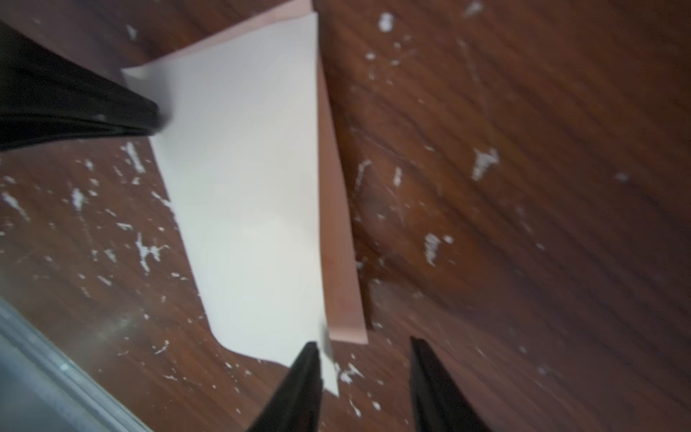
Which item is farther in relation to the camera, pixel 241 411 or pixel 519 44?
pixel 241 411

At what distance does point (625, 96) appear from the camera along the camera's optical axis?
7.7 centimetres

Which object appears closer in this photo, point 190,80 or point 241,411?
point 190,80

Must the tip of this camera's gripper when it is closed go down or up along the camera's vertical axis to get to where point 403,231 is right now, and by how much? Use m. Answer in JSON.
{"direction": "up", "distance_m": 0.045}

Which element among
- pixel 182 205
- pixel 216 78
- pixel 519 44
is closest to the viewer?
pixel 519 44

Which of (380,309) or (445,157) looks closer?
(445,157)

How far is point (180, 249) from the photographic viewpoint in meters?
0.144

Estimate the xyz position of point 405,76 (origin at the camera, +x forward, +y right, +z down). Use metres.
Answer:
(0.092, 0.021, -0.049)

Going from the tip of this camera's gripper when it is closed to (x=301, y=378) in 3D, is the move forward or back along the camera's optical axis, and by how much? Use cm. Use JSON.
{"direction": "back", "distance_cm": 1.9}

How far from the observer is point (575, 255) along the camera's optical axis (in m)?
0.092

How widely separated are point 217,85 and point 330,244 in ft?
0.270

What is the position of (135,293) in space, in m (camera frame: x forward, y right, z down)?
(0.169, -0.151, 0.051)

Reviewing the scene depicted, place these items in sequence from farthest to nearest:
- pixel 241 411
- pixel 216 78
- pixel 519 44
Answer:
pixel 241 411
pixel 216 78
pixel 519 44

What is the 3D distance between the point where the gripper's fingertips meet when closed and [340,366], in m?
0.047

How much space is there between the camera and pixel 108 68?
0.407 ft

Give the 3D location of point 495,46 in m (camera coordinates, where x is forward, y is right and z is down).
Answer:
(0.083, 0.050, -0.054)

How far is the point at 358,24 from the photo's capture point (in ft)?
0.299

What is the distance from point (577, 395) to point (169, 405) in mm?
271

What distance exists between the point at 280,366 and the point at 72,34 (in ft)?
0.662

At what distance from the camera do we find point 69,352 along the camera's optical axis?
216 mm

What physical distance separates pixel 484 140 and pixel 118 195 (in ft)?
0.660

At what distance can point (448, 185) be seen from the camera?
0.097 m

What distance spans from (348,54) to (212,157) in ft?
0.247

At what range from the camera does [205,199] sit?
0.404ft

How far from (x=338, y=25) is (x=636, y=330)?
158 millimetres

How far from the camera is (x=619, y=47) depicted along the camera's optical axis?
75mm

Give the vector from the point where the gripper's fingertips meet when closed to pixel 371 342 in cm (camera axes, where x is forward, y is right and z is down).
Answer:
(2.9, 1.0, 1.0)
